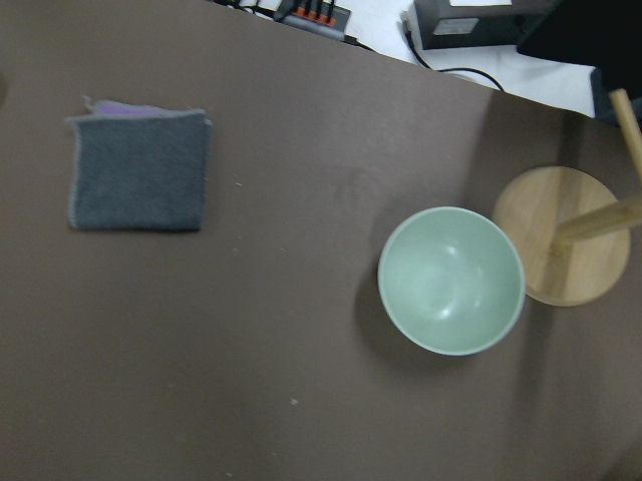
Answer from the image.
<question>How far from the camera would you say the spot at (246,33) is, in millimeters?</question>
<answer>503 millimeters.</answer>
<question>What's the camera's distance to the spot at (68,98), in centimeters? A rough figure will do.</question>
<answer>47 centimeters.</answer>
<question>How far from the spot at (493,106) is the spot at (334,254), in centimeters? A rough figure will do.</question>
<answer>25 centimeters.</answer>
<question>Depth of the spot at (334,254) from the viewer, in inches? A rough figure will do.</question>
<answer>18 inches.</answer>
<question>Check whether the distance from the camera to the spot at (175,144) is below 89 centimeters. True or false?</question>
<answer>True.</answer>
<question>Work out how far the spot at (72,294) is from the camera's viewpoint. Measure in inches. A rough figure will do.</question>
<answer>17 inches.</answer>
